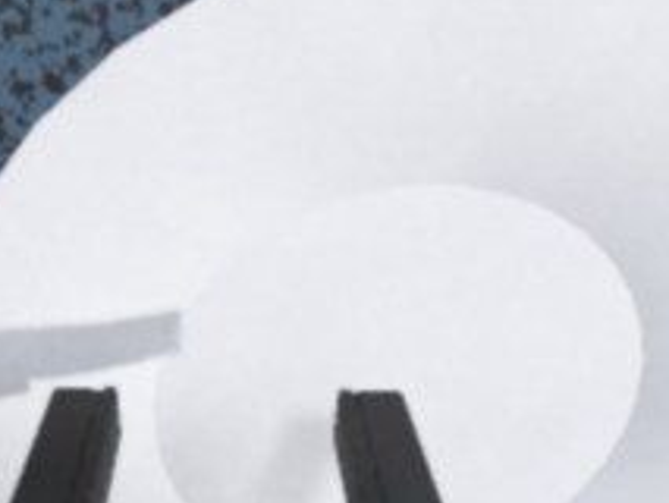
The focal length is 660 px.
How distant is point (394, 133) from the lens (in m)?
0.096

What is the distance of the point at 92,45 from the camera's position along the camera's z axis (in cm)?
9.1

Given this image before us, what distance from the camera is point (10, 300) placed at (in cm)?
9.0

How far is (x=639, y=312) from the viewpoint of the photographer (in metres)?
0.122

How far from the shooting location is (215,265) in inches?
4.07

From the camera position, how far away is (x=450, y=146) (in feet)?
0.326

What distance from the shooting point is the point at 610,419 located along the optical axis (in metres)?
0.132
